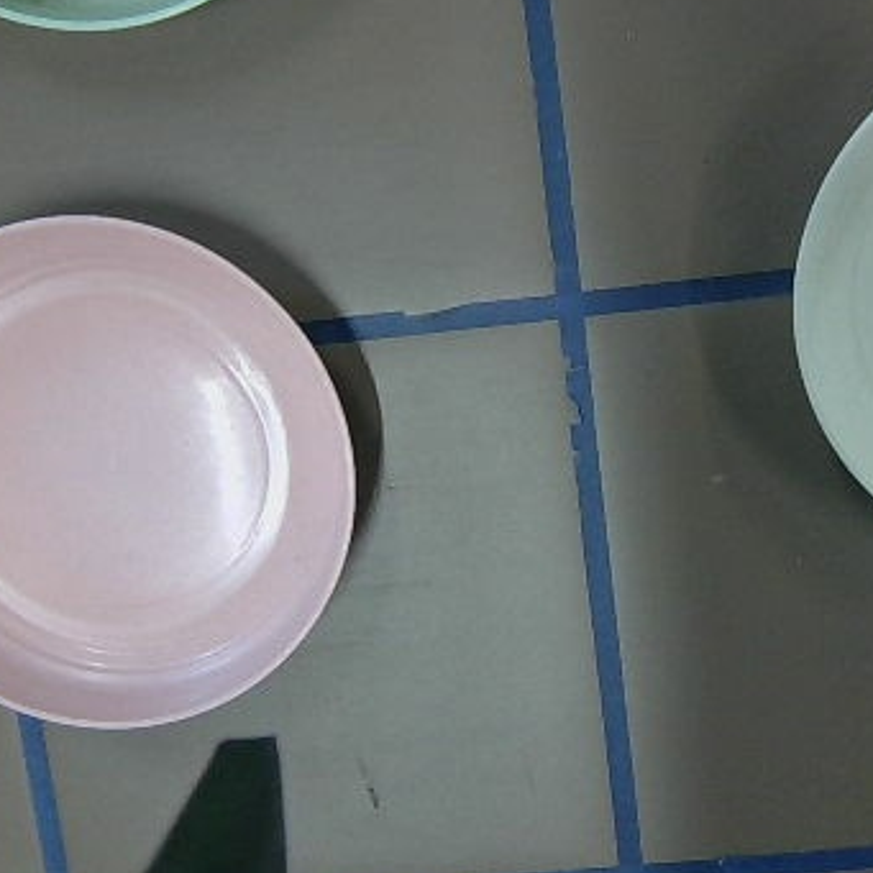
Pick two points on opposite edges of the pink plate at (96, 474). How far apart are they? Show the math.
Real size ≈ 20.5 cm
Edge pixels: (96, 218), (96, 725)
Apparent size = 725 - 218 = 507 px
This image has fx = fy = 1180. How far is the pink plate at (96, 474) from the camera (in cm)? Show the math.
Distance from the camera = focal length × real size / apparent size = 1180 × 20.5 / 507 = 47.7 cm
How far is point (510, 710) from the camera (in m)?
0.488
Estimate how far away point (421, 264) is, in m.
0.463
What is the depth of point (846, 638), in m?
0.477
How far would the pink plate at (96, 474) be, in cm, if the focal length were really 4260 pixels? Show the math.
Distance from the camera = focal length × real size / apparent size = 4260 × 20.5 / 507 = 172.2 cm
